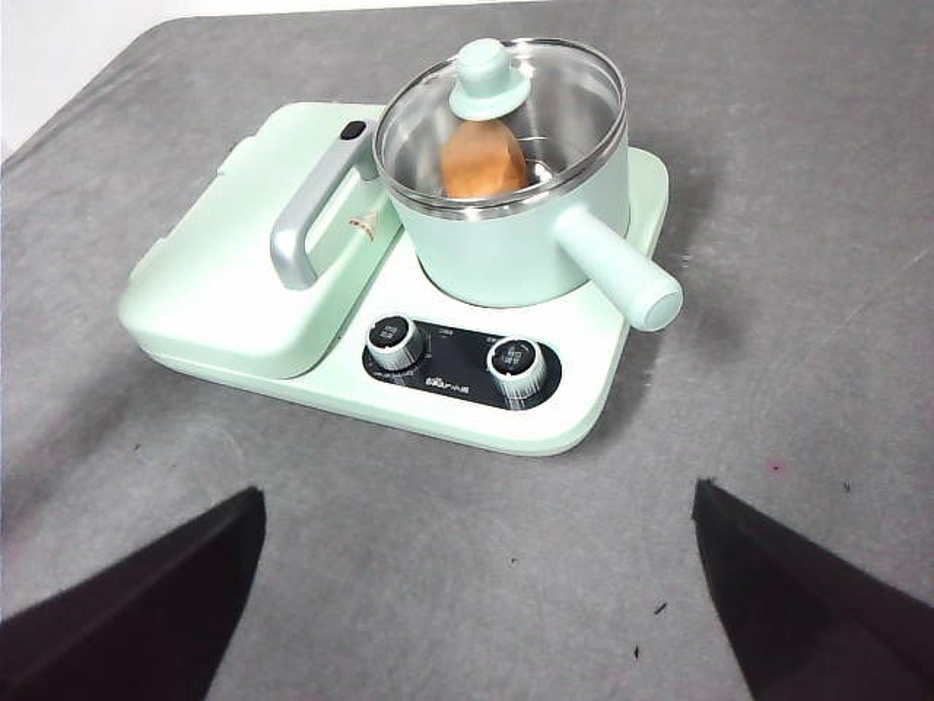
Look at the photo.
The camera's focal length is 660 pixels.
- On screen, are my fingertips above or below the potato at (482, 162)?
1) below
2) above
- 1)
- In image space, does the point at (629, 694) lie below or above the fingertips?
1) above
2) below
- 2)
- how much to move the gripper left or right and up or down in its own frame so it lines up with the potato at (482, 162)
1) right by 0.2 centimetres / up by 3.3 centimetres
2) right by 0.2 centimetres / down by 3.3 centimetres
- 1)
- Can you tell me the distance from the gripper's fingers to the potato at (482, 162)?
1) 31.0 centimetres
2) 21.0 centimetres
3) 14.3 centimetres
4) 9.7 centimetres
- 1)
